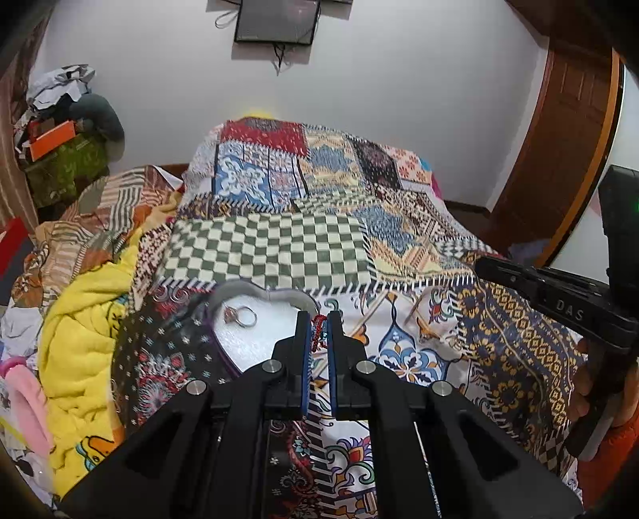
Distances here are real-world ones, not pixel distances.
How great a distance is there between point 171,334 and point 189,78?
1387mm

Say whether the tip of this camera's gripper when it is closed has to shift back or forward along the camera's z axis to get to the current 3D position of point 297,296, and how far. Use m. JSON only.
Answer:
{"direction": "forward", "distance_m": 0.100}

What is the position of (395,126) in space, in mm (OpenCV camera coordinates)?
(486, -846, 1379)

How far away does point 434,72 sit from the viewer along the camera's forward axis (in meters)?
1.106

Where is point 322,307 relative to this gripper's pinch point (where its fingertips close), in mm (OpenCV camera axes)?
(2, 19, 129)

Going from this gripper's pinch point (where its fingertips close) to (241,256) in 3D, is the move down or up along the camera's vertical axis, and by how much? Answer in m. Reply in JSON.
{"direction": "up", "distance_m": 0.036}

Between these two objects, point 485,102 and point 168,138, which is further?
point 485,102

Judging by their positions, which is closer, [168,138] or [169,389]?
[169,389]

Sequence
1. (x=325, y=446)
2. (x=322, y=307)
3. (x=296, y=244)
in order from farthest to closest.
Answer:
(x=296, y=244)
(x=322, y=307)
(x=325, y=446)

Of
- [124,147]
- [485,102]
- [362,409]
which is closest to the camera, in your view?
[362,409]

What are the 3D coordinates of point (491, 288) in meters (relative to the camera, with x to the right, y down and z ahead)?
(0.259, 0.048, 0.305)

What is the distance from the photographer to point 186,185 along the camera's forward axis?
0.491m

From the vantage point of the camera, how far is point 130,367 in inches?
6.94

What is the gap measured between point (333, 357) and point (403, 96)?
5.331 ft

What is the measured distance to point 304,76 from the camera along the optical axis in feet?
3.534

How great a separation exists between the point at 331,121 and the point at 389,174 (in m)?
0.845

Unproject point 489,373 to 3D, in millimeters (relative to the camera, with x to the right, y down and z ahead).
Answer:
(204, 140, 220)

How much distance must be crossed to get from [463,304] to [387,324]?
0.119 m

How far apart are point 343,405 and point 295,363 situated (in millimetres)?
24

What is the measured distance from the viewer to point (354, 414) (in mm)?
67

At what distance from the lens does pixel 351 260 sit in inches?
10.97

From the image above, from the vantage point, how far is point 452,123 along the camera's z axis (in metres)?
1.387

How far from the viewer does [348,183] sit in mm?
598

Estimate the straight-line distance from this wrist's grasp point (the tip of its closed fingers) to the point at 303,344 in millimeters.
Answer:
39

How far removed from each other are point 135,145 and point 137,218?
3.015ft

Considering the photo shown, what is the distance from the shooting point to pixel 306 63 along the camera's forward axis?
1.021m

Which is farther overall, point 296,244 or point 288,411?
point 296,244
